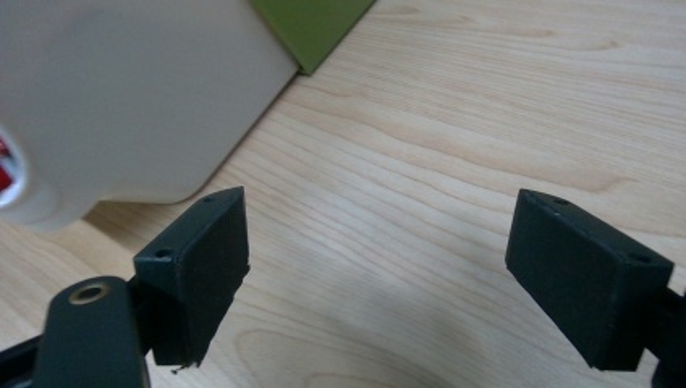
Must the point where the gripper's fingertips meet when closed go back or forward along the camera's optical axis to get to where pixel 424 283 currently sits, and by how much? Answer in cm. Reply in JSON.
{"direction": "forward", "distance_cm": 1.8}

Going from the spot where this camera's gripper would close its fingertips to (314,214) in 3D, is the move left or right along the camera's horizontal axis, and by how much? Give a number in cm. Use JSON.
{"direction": "left", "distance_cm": 2.1}

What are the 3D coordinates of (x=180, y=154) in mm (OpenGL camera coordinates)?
(-69, 17, -149)

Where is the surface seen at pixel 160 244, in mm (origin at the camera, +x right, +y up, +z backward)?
(-35, -10, -67)

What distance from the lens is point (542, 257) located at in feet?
0.278

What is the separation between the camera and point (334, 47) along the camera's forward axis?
224 mm

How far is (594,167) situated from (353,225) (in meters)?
0.107

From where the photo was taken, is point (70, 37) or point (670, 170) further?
point (670, 170)

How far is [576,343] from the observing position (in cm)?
7.4

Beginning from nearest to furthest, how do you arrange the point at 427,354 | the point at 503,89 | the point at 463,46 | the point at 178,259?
the point at 178,259 → the point at 427,354 → the point at 503,89 → the point at 463,46

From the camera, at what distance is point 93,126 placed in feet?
0.368

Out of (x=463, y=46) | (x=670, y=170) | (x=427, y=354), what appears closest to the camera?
(x=427, y=354)

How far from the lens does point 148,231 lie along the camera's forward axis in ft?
0.519

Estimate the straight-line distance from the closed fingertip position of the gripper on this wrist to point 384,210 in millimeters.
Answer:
40

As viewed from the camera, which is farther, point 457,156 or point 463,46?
point 463,46

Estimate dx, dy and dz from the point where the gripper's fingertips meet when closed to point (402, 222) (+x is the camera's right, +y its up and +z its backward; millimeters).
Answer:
(16, -3, -34)

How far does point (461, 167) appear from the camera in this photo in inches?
6.26

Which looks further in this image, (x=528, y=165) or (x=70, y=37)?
(x=528, y=165)

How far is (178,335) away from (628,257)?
3.36 inches

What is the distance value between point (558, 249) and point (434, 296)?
56 millimetres

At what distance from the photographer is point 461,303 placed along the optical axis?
12.5 centimetres

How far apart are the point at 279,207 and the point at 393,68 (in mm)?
109

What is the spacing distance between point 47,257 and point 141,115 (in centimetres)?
8.7

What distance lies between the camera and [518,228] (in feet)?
0.311

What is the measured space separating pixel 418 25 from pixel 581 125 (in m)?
0.119

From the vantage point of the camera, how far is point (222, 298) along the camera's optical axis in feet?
0.263

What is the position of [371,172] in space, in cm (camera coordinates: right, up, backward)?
(1.4, 1.1, -16.4)
